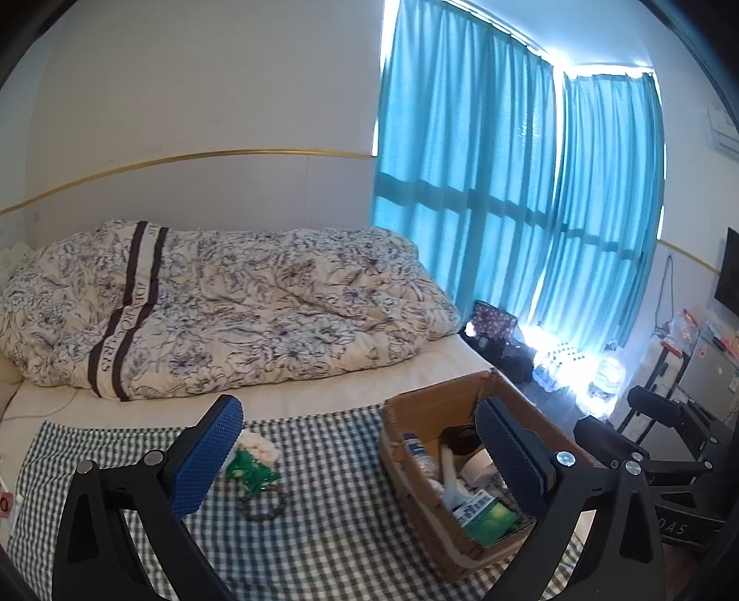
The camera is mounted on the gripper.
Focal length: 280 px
Could you tell me how far apart the point at (591, 222) and the point at (490, 229) really are? [meters] No need to be exact. Just the number.
0.9
please estimate depth for the point at (591, 222)
[meters] No need to be exact. Just the number.
1.5
Based on this photo, what's the distance between the point at (493, 184) and the point at (444, 170)? [meters] No need to be exact. Just the number.
0.4
